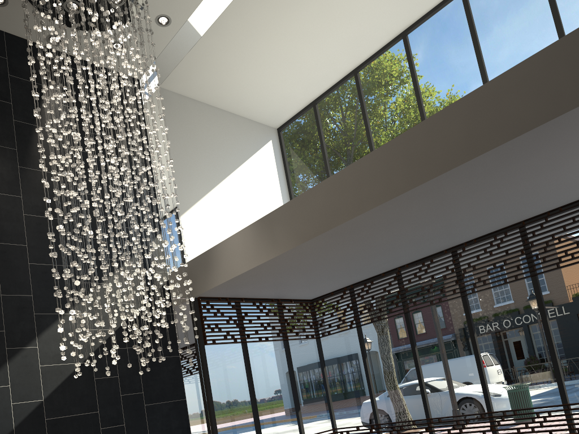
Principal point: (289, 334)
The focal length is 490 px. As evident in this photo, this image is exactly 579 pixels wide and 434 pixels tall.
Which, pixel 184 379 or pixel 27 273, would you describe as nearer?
pixel 27 273

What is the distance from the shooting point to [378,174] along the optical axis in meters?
4.35

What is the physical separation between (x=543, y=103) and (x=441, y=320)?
11.3 ft

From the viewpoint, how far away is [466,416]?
619cm

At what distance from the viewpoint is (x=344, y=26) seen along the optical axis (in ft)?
21.1

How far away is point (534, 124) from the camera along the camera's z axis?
3408 millimetres

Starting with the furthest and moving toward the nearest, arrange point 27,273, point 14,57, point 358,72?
point 358,72, point 14,57, point 27,273

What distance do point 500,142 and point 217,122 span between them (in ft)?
17.0

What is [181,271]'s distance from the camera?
6.55 metres

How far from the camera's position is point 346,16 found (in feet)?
20.6

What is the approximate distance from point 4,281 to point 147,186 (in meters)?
1.79

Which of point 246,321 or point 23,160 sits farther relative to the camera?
point 246,321

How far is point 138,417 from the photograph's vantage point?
568 centimetres

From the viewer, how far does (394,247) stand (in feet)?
19.1

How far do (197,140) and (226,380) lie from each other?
3597 mm

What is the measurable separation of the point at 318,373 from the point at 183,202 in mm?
3352

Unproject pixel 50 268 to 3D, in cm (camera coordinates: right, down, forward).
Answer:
(-263, -72, 537)

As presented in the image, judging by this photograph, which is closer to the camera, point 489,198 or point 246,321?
point 489,198

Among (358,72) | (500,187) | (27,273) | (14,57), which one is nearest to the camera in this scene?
(500,187)

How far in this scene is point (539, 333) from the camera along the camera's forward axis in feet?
18.4

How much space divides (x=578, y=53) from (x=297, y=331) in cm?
512

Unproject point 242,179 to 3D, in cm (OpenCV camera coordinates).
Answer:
(-74, -245, 772)

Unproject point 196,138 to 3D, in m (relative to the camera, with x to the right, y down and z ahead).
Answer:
(-1.38, -2.90, 7.24)
